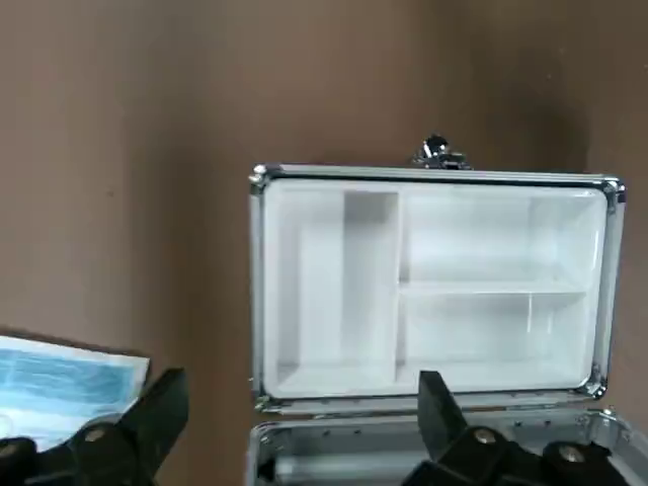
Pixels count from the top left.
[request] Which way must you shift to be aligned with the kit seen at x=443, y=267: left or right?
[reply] That's right.
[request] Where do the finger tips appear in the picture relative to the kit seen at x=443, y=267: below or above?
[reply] The finger tips appear below the kit seen at x=443, y=267 in the picture.
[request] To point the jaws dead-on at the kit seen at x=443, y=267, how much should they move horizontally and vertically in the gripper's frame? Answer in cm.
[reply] It's 9.1 centimetres to the right and 2.1 centimetres up in the gripper's frame.
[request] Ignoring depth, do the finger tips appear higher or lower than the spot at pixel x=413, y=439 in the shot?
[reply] In the shot, the finger tips appear higher than the spot at pixel x=413, y=439.
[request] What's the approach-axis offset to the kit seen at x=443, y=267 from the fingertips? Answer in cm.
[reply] Still 13.1 centimetres.
